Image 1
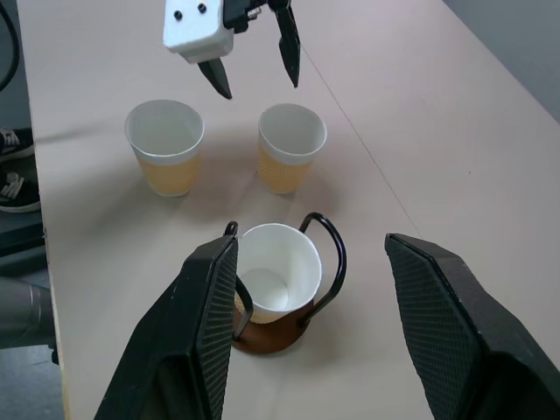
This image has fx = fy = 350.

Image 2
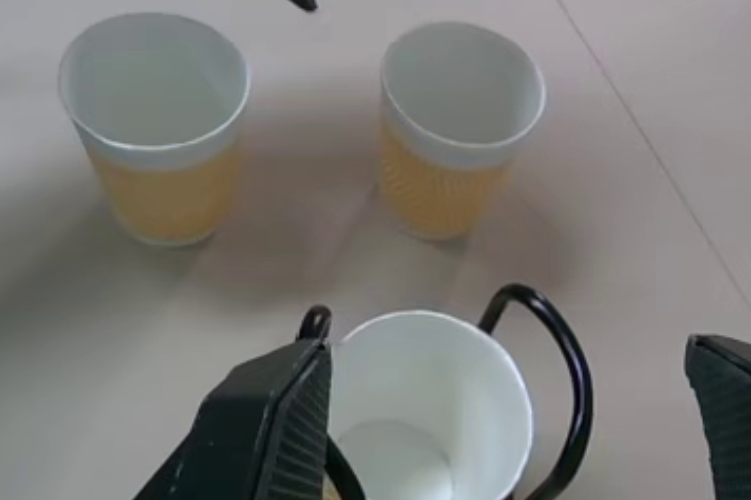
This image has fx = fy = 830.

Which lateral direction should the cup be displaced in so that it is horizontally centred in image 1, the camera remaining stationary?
Right.

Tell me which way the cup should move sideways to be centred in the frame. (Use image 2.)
Right.

